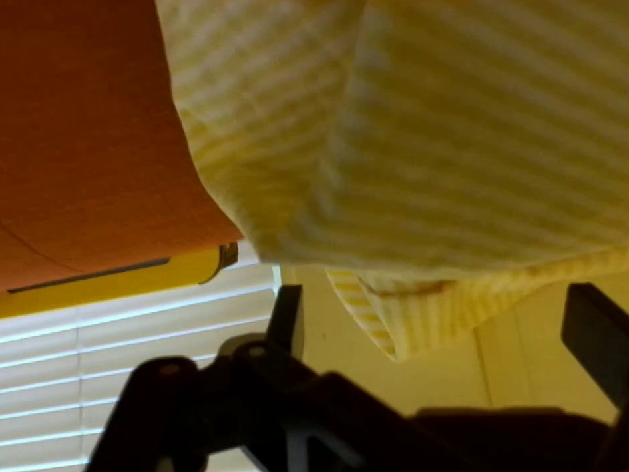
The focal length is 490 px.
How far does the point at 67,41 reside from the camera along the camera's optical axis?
0.732ft

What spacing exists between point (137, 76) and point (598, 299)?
203 mm

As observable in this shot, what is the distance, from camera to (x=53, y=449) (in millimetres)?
401

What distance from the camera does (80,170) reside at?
25.4 cm

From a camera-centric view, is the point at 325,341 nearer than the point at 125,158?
No

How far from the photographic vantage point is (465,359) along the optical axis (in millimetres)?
305

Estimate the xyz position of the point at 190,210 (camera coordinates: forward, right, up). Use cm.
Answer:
(26.6, -6.6, 1.4)

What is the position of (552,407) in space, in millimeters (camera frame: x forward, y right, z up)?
(285, 143, -103)

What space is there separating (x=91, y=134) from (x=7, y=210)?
0.077 meters

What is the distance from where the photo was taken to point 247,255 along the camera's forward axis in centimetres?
37.5

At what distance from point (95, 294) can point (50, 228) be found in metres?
0.097

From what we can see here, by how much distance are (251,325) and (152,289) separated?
7.5cm

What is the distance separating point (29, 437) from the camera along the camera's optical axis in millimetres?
412

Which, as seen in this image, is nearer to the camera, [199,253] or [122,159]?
[122,159]

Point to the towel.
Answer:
(502, 143)

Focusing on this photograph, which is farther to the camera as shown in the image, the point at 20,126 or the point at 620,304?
the point at 620,304

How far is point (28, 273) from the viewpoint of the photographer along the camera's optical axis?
0.322 metres

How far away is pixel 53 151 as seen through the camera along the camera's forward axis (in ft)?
0.819
